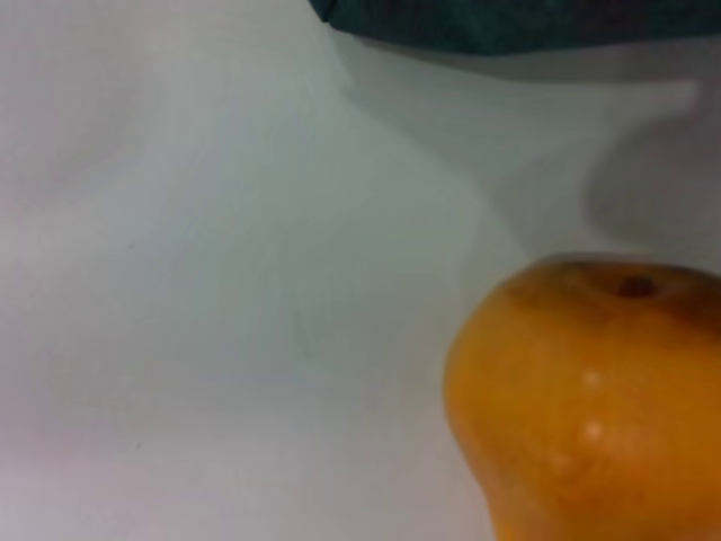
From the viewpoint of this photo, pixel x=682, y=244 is 19.3 centimetres away.
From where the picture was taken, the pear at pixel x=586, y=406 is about 13.1 centimetres away.
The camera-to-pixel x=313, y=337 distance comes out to 20.1 centimetres.
